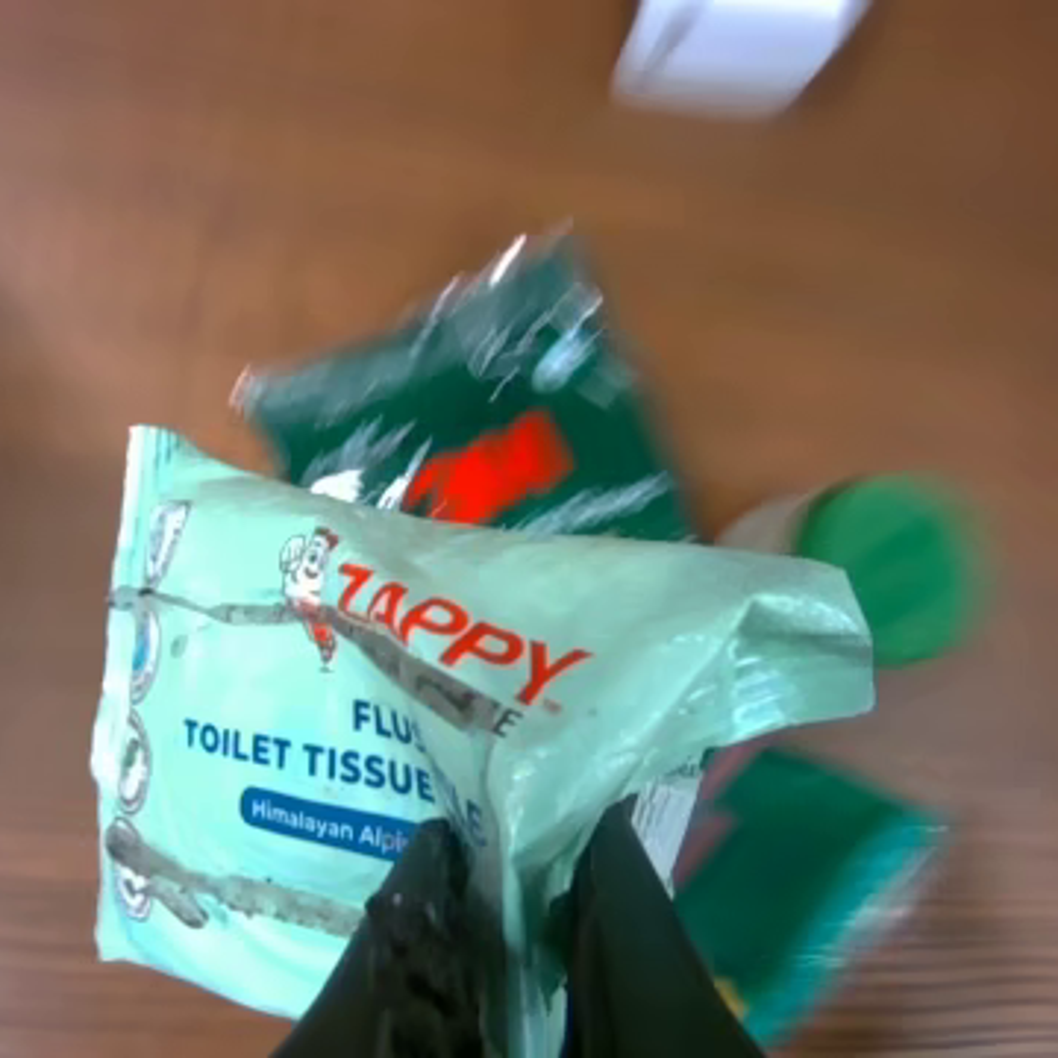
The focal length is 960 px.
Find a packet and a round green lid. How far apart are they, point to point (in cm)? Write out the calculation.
Packet: pixel (321, 736), depth ≈ 11.3 cm
Round green lid: pixel (883, 527), depth ≈ 32.9 cm
Difference in the image plane ≈ 14.9 cm
Depth difference = 32.9 - 11.3 = 21.6 cm
Distance = √(difference in the image plane² + depth difference²) = √(14.9² + 21.6²) = 26.2 cm
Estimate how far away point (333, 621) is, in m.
0.110
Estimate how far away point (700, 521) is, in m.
0.408
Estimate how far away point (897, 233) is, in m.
0.451
